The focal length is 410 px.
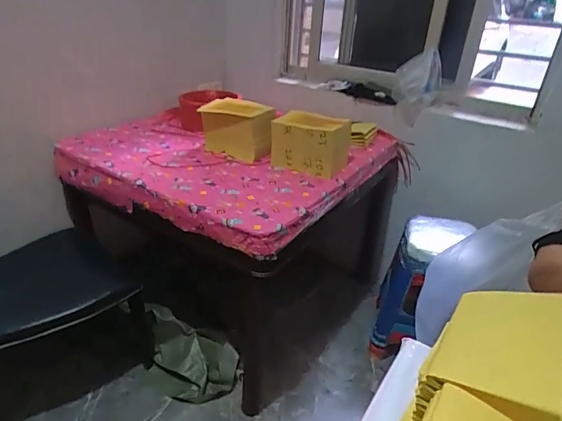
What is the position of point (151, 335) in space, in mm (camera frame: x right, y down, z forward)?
(-552, 531, 1722)

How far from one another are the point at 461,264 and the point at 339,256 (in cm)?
91.4

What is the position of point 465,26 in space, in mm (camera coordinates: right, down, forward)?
(773, -769, 1705)

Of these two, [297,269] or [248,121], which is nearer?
[248,121]

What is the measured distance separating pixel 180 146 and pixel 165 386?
0.95m

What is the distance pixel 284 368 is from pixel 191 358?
1.871 ft

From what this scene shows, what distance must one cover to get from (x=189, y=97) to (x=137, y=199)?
0.74 meters

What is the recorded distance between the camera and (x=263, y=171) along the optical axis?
142.8 centimetres

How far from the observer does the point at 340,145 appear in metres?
1.39

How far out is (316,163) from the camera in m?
1.45

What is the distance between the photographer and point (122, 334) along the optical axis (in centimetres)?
171.7

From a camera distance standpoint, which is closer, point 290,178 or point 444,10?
point 290,178

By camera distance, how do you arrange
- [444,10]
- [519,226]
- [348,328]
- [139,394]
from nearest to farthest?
[519,226] < [139,394] < [444,10] < [348,328]

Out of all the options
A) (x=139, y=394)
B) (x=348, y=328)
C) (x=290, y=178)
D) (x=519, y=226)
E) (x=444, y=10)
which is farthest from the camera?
(x=348, y=328)

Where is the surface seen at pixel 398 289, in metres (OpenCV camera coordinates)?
(0.476, 0.321, 1.641)

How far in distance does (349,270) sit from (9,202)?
5.168 feet

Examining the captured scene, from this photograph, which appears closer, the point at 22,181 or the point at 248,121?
the point at 248,121

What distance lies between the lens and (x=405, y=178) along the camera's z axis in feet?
6.53

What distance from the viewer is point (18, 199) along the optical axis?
163.4cm

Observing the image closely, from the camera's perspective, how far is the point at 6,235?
67.20 inches

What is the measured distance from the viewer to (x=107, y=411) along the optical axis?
4.943ft

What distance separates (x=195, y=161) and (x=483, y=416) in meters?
1.29

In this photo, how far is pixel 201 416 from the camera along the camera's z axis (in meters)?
1.50
